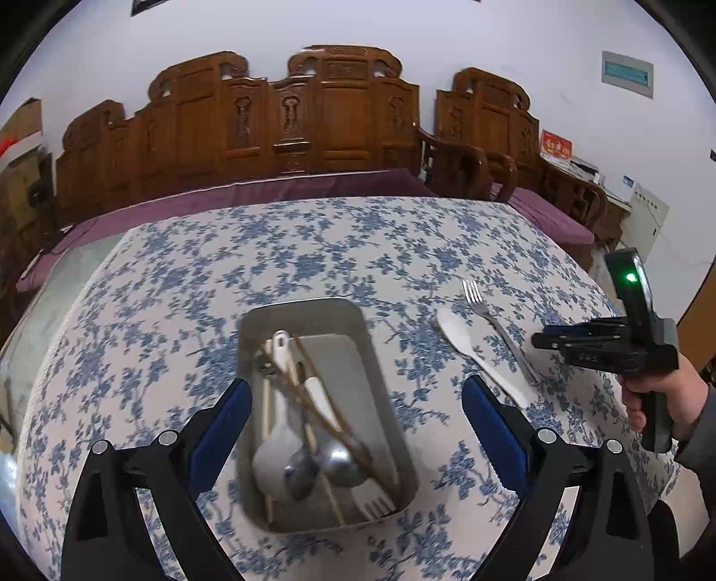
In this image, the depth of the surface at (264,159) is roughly 104.9 cm.
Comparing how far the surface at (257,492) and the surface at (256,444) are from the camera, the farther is the surface at (256,444).
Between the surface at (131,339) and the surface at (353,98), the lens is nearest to the surface at (131,339).
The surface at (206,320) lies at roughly 31.7 cm from the camera.
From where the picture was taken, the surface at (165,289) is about 35.5 cm away.
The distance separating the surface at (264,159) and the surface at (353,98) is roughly 49.4 cm.
